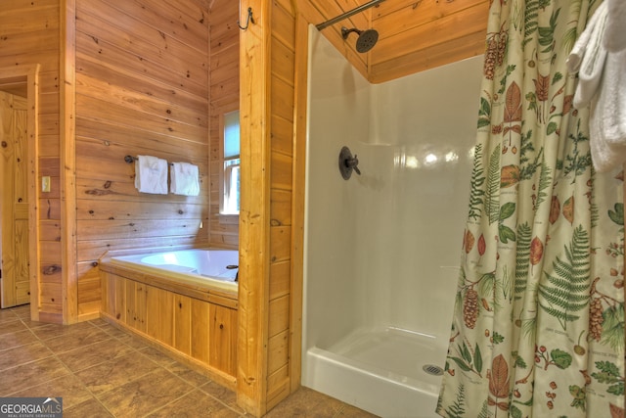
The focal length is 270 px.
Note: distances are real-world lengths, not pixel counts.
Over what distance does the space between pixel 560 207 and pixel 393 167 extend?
120cm

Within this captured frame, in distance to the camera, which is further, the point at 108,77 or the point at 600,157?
the point at 108,77

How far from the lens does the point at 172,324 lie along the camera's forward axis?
5.47 ft

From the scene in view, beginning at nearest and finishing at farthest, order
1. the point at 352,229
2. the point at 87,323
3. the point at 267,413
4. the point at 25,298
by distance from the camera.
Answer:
the point at 267,413, the point at 352,229, the point at 87,323, the point at 25,298

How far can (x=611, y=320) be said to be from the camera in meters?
0.75

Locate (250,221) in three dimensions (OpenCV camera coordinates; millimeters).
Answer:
(-279, 57, 1196)

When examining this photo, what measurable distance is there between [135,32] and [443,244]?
10.9ft

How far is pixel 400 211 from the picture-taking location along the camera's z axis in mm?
1955

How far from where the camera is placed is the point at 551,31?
0.90m

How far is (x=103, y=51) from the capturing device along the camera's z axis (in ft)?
7.67

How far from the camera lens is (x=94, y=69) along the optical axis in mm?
2281

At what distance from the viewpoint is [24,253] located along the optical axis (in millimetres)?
2580

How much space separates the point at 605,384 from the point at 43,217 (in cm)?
335

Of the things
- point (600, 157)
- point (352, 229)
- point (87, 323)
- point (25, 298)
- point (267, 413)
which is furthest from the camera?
point (25, 298)

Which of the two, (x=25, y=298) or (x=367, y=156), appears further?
(x=25, y=298)

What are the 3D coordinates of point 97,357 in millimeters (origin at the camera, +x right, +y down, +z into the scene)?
(-1324, 913, 1638)

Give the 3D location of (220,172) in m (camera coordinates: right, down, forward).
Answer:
(-1.09, -0.43, 3.15)

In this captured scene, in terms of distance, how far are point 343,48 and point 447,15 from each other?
2.50ft

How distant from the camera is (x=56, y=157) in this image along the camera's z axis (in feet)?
7.02

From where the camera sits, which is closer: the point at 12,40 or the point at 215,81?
the point at 12,40

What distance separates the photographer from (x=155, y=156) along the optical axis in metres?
2.72

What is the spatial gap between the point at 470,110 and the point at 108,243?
3042mm

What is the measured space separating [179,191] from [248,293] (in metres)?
2.07
